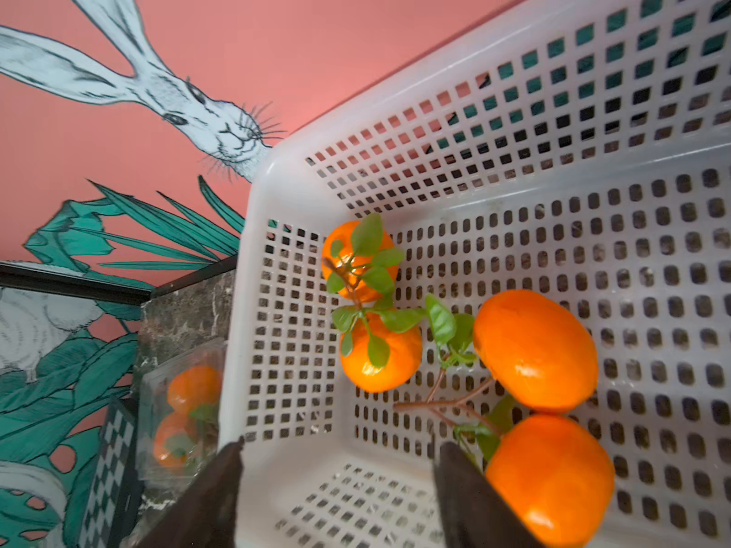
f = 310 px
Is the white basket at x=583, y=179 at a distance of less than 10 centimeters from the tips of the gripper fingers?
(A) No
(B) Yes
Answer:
A
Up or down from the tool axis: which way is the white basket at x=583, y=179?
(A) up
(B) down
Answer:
A
